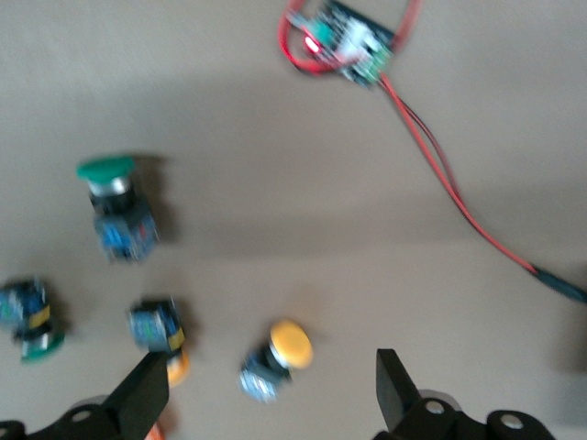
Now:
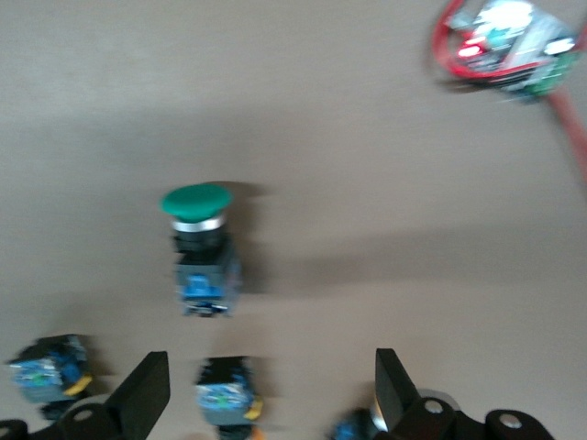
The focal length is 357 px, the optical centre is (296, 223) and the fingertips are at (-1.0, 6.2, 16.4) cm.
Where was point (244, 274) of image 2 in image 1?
[160, 230]
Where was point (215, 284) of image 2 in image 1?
[125, 238]
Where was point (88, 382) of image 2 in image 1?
[48, 316]
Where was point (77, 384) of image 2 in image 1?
[39, 317]
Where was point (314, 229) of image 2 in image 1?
[209, 192]
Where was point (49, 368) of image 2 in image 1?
[14, 304]
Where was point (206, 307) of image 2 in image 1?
[123, 256]
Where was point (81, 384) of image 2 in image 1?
[42, 317]
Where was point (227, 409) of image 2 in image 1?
[153, 339]
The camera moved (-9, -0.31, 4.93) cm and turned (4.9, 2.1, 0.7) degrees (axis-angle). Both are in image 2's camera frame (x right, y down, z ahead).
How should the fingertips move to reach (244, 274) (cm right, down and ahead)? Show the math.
In image 1: (160, 230)
Lens distortion: small
With the camera's turn undone = (160, 230) rotated by (-4.9, -2.1, -0.7) degrees = (144, 263)
Shift in x = 144 − 244 = -100 px
Pixels from centre = 144 − 296 = -152 px
Depth = (focal length × move right − pixels from centre × move ahead) ÷ shift = (357 × (-9) − (-152) × 4.93) ÷ (-100) = (-3213 − (-749.36)) ÷ (-100) = -2463.64 ÷ (-100) = 24.6 cm
Right of the camera = (x − centre x) × depth ÷ focal length = (244 − 296) × 24.6 ÷ 357 = -3.6 cm
Down from the camera = (y − centre y) × depth ÷ focal length = (274 − 223) × 24.6 ÷ 357 = 3.5 cm
Offset = (right, down, depth) − fingertips = (-3.6, 3.5, 24.6) − (-1.0, 6.2, 16.4) = (-2.6, -2.7, 8.2) cm
Between the fingers? no
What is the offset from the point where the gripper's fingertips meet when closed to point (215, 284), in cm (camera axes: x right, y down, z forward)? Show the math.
In image 1: (125, 238)
Lens distortion: small
With the camera's turn undone = (125, 238) rotated by (-4.9, -2.1, -0.7) degrees = (108, 272)
Shift in x = 108 − 215 = -107 px
Pixels from centre = 108 − 296 = -188 px
Depth = (focal length × move right − pixels from centre × move ahead) ÷ shift = (357 × (-9) − (-188) × 4.93) ÷ (-107) = (-3213 − (-926.84)) ÷ (-107) = -2286.16 ÷ (-107) = 21.4 cm
Right of the camera = (x − centre x) × depth ÷ focal length = (215 − 296) × 21.4 ÷ 357 = -4.9 cm
Down from the camera = (y − centre y) × depth ÷ focal length = (284 − 223) × 21.4 ÷ 357 = 3.7 cm
Offset = (right, down, depth) − fingertips = (-4.9, 3.7, 21.4) − (-1.0, 6.2, 16.4) = (-3.9, -2.5, 5.0) cm
Between the fingers? no
